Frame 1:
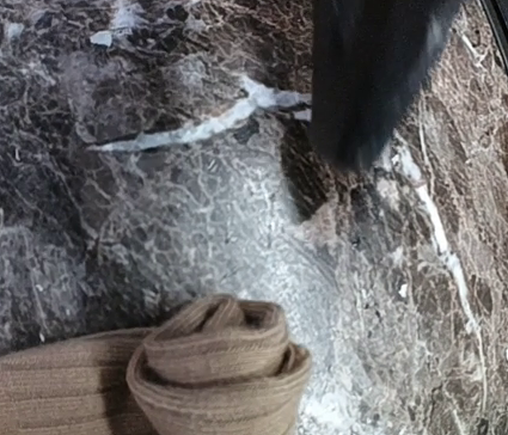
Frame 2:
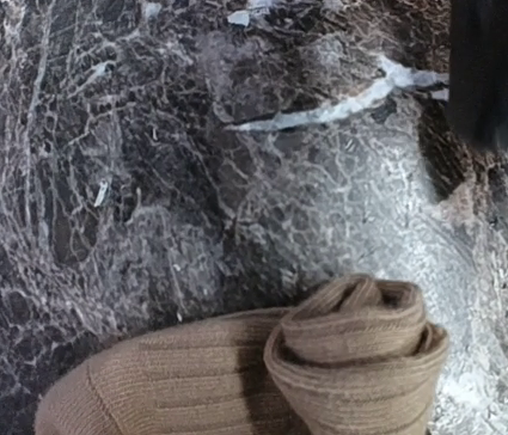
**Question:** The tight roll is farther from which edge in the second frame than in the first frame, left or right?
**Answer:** left

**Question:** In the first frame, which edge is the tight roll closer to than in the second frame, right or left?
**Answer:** left

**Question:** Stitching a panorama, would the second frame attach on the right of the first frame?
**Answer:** no

